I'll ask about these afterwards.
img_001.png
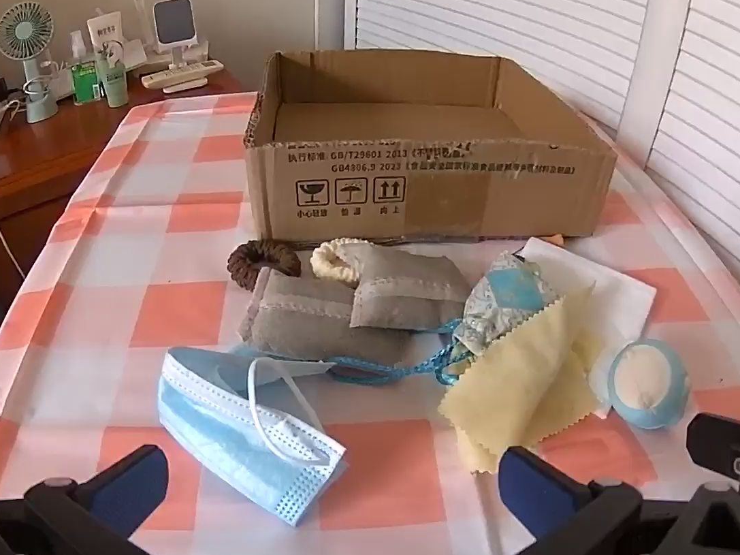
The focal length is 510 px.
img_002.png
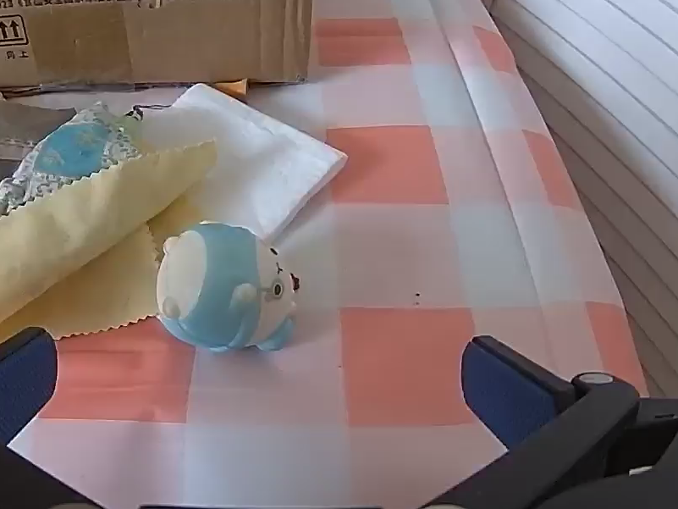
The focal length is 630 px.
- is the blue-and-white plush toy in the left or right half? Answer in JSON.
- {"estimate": "left"}
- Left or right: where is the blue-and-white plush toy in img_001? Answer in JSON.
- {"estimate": "right"}
